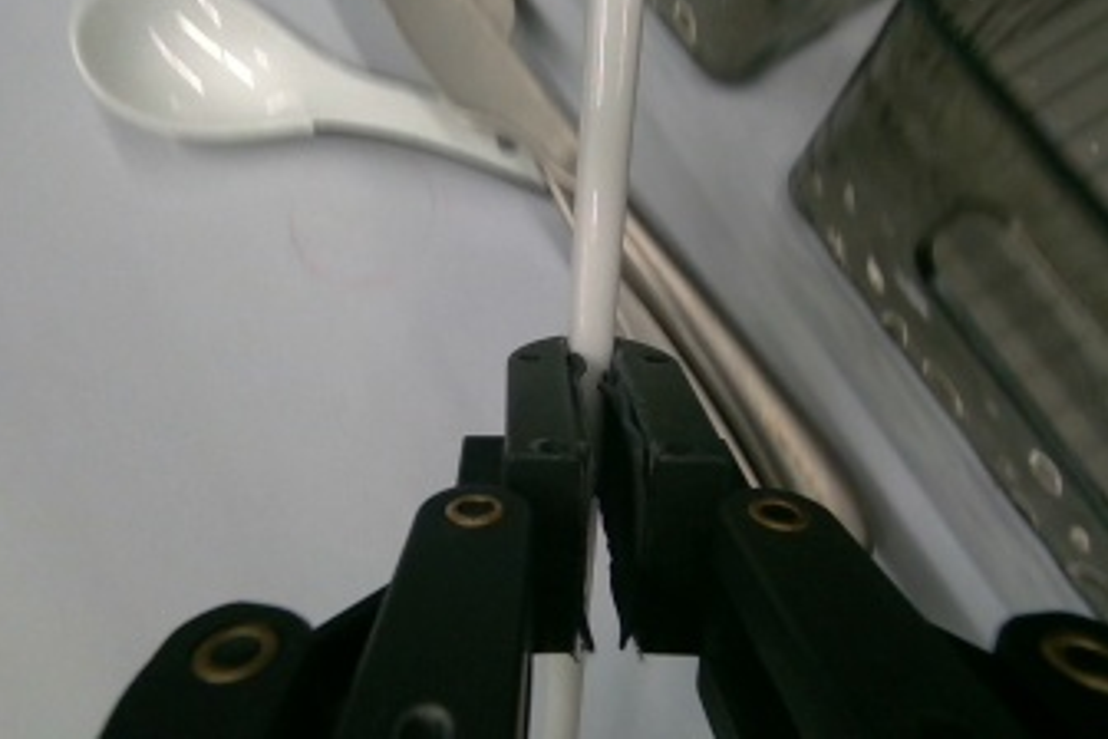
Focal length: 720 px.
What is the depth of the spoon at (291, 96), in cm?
18.8
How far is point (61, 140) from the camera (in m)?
0.20
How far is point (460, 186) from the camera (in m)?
0.18
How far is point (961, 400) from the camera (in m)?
0.15
